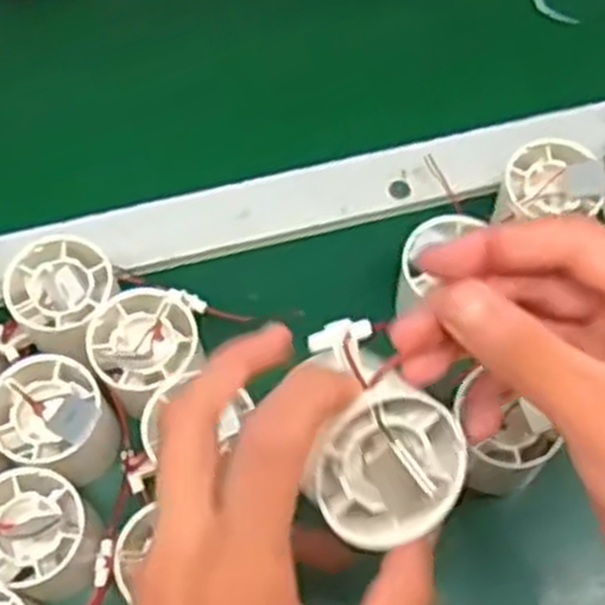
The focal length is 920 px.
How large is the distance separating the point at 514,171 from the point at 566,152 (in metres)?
0.033

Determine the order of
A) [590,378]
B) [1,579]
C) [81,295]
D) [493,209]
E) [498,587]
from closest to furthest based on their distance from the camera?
[590,378] → [1,579] → [81,295] → [493,209] → [498,587]

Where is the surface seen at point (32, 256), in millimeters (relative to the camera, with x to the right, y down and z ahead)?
(-139, -24, 479)

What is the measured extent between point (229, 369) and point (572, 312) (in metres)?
0.119

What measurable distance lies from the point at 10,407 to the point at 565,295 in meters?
0.274

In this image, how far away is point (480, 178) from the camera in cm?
52.5

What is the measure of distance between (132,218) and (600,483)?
0.321m

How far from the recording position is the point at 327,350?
0.313m

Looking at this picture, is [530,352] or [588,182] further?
[588,182]

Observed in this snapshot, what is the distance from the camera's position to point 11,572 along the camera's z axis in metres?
0.417

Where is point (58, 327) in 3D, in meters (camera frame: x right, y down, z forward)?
(-0.122, 0.013, 0.466)

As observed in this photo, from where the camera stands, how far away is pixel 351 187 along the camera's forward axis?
1.786ft

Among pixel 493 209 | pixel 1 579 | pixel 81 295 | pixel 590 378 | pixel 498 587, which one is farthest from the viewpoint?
pixel 498 587

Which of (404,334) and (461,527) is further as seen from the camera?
(461,527)

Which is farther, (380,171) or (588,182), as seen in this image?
(380,171)

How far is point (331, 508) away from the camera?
302 mm

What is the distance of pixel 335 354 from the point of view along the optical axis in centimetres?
31.2

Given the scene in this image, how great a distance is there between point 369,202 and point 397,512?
0.264 metres

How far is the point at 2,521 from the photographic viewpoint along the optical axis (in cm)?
42.3

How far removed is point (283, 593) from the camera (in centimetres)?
27.1

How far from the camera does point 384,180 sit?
54.7 cm

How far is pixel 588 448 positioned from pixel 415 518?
0.066 metres

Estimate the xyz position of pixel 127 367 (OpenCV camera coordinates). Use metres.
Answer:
(-0.086, 0.032, 0.457)
